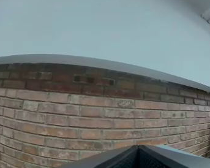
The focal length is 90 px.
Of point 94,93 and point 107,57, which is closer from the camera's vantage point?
point 107,57

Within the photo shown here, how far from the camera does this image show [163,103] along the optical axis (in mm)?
513

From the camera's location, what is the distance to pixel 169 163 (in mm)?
43

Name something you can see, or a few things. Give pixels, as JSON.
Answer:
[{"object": "brick wall", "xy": [36, 108]}]

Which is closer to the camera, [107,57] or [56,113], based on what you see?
[107,57]

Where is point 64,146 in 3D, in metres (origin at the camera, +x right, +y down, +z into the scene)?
(-0.236, 0.306, 0.431)

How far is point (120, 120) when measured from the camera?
478mm

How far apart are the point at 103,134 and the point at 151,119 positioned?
290 mm

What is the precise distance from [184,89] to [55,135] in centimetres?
92.9

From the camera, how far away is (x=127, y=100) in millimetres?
514

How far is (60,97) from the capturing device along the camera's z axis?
1.678 feet

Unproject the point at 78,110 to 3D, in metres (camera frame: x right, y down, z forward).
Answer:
(-0.142, 0.132, 0.494)

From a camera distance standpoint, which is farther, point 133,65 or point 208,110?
point 208,110

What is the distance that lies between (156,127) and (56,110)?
1.912 ft

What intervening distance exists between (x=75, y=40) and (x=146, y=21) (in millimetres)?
457

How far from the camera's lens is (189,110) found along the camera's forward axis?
49.8 cm

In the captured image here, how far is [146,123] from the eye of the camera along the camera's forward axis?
1.544 ft

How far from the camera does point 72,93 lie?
52.0 cm
